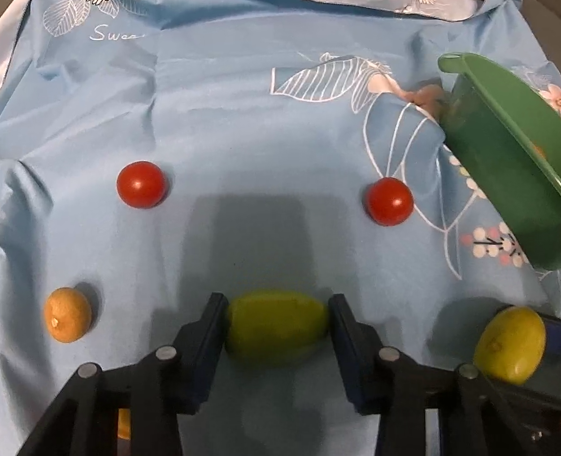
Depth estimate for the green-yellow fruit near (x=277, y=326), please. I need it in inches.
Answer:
3.7
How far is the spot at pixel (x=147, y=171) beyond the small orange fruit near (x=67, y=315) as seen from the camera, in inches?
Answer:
1.7
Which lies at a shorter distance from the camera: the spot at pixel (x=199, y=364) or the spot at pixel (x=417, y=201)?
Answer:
spot at pixel (x=199, y=364)
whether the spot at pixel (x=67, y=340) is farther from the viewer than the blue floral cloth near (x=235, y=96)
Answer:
no
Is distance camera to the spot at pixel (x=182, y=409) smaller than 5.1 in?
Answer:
yes
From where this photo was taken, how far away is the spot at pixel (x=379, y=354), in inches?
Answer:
2.9
